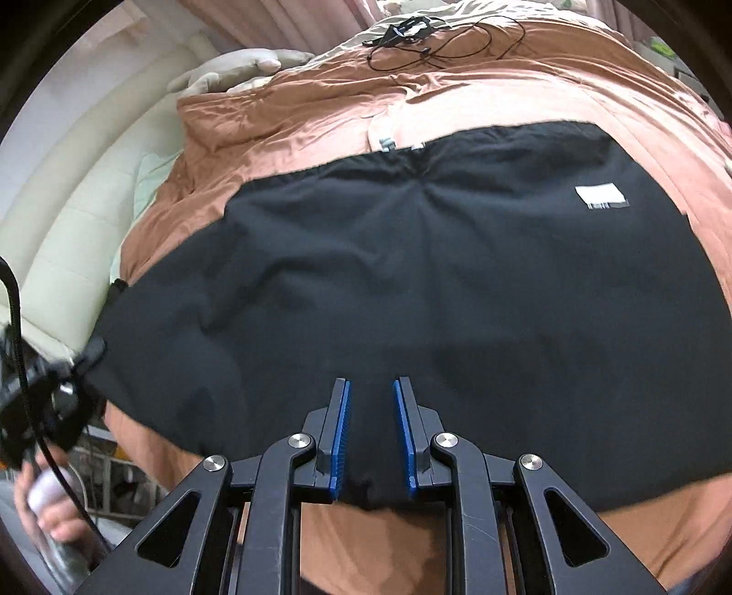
Prompt: Say the depth of point (309, 391). Report lengths in inches.
Response: 7.2 inches.

Prompt: Which is further into the scene, point (298, 95) or point (389, 229)?
Response: Point (298, 95).

Prompt: Does point (168, 195) lie farther from the camera than point (231, 374)? (Y/N)
Response: Y.

Prompt: From where the camera stands, is point (329, 415) or point (362, 529) closer?
Response: Point (329, 415).

Prompt: Using depth, how far is point (329, 415) from point (231, 374)? Report lengths in inches.
Response: 5.8 inches.

